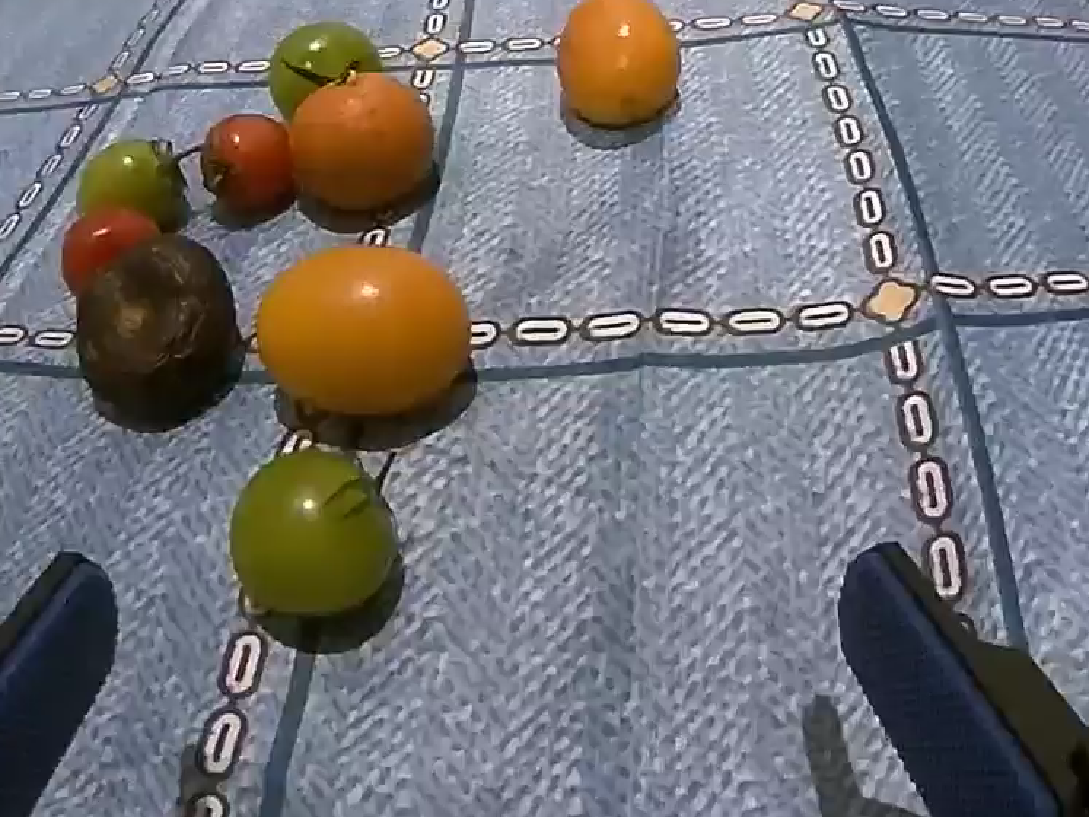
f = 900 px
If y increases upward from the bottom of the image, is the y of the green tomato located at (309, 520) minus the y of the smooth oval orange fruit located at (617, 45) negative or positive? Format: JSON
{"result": "negative"}
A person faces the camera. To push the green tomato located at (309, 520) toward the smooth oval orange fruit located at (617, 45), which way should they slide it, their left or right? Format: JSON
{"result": "left"}
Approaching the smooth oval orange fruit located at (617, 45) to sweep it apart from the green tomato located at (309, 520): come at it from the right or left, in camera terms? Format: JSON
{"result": "left"}
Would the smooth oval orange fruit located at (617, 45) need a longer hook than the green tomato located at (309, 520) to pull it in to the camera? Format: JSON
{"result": "yes"}
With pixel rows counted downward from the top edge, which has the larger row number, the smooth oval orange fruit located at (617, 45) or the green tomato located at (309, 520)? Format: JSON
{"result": "the green tomato"}
